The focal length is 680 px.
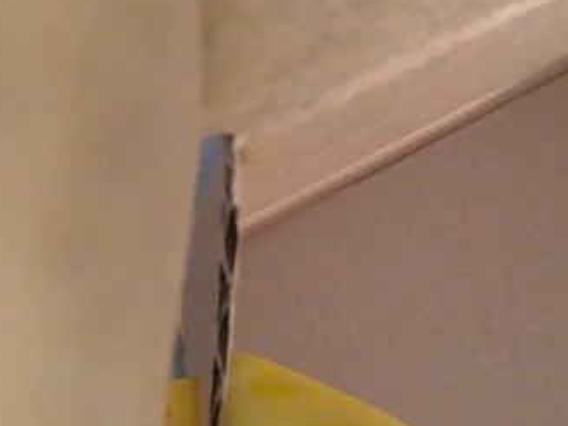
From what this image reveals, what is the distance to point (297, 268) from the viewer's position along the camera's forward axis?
0.226 m

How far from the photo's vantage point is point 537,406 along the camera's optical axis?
0.244 metres

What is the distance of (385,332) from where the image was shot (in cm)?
23.3

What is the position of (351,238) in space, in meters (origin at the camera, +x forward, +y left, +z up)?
(0.231, -0.022, -0.008)

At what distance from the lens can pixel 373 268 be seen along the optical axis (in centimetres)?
23.3

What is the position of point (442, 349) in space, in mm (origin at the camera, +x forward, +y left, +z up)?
(237, -51, -44)

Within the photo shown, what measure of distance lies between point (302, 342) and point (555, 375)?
8.8 cm

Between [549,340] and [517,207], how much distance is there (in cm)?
4.6

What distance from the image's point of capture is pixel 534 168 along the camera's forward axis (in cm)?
24.8

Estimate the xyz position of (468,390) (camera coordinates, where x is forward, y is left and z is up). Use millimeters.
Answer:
(238, -60, -58)

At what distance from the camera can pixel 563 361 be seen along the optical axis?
0.247 meters

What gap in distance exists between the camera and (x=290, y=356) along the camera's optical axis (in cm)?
22.3

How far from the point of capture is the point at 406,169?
0.783 ft

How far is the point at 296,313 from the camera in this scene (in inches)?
8.85

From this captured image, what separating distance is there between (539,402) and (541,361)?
13 millimetres
